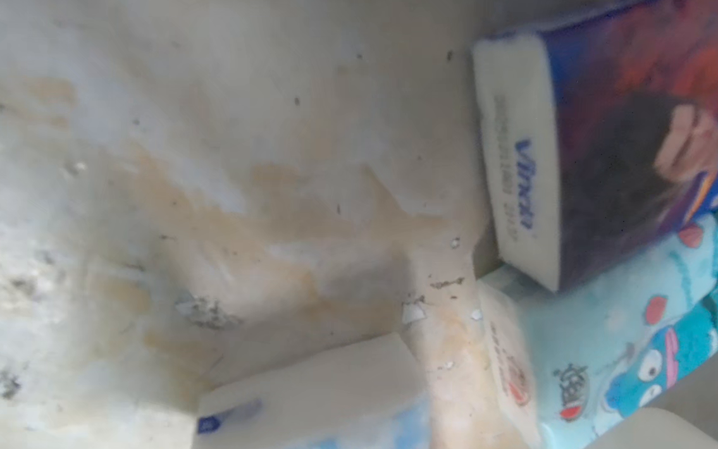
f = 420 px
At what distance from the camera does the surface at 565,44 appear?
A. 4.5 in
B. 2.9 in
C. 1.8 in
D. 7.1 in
B. 2.9 in
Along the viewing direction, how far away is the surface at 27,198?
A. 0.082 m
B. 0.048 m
A. 0.082 m
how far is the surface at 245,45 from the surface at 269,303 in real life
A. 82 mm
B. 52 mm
B. 52 mm
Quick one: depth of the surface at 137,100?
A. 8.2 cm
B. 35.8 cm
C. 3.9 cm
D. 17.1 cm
A. 8.2 cm
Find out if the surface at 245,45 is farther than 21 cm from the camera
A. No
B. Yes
A. No
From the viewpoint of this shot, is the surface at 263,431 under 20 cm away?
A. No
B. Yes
B. Yes
